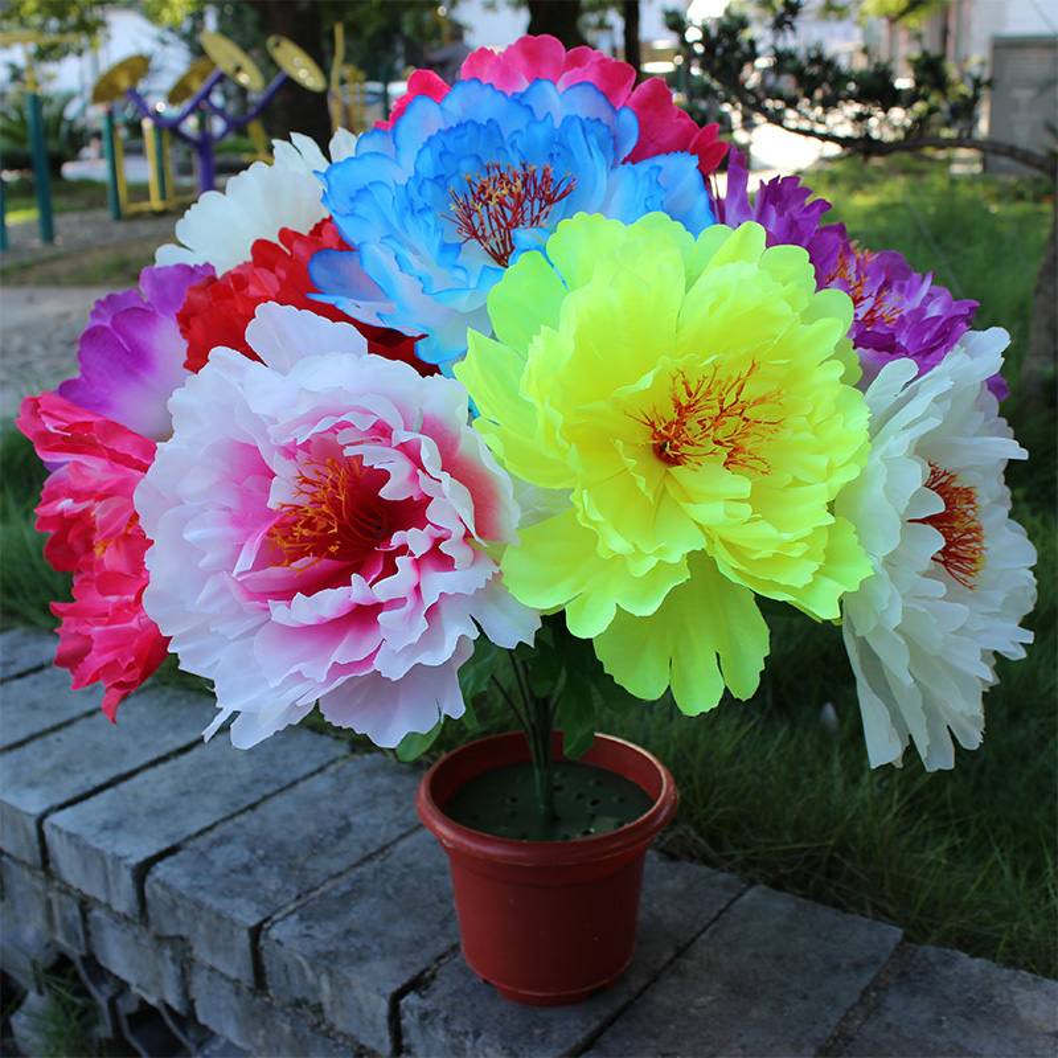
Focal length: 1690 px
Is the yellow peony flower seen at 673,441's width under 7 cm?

No.

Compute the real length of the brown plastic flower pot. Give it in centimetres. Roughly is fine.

16

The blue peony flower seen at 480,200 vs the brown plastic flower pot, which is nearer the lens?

blue peony flower

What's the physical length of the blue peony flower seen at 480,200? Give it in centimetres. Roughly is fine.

17

